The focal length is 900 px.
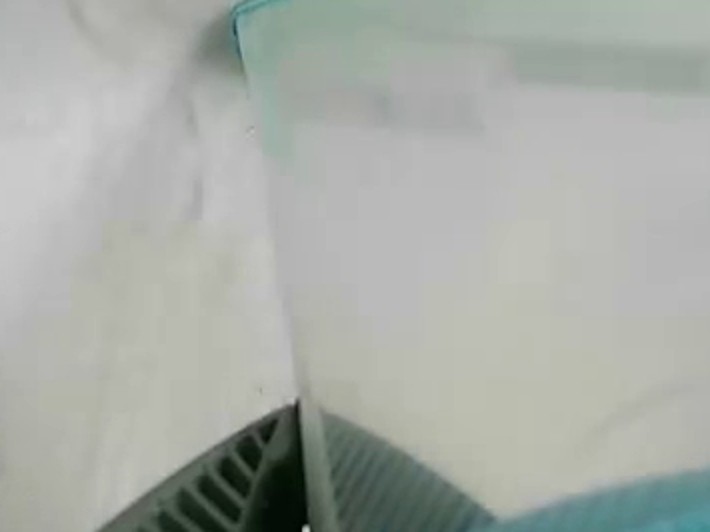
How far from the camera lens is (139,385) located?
266mm

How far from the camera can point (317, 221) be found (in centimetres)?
19.4

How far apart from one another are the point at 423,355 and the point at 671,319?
0.173ft

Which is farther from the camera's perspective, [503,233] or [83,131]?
[83,131]

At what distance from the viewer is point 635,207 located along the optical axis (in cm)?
19.3

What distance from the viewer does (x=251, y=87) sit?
0.230 meters

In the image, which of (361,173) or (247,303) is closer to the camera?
(361,173)

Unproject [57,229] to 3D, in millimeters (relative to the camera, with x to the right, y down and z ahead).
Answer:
(-84, -10, 256)

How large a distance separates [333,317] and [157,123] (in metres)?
0.090

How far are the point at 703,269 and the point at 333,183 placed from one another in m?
0.080

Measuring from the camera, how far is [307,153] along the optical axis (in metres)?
0.195

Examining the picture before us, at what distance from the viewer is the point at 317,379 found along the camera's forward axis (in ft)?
0.626

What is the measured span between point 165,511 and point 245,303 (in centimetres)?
16.9

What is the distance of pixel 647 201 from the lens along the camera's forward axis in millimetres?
193

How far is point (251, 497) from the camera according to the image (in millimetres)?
99

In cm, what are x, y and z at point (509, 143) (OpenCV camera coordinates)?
(3.3, -2.7, 19.6)

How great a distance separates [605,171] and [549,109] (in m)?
0.018

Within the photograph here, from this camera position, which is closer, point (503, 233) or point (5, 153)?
point (503, 233)

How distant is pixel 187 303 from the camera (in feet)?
0.854

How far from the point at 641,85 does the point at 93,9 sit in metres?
0.143

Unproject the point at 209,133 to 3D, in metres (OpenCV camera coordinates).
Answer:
(-0.040, -0.037, 0.249)
